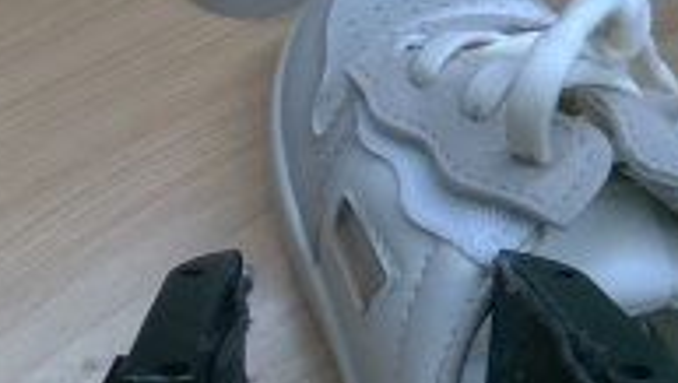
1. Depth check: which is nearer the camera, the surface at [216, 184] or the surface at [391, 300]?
It looks like the surface at [391, 300] is nearer.
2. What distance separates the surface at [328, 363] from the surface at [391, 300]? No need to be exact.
0.07 m or so.
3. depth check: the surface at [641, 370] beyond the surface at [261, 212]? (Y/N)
N
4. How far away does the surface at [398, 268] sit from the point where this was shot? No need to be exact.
0.10 m or so.
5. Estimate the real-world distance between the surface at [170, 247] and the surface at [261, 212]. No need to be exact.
Estimated: 0.02 m.
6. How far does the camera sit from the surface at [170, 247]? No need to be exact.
0.17 m or so.
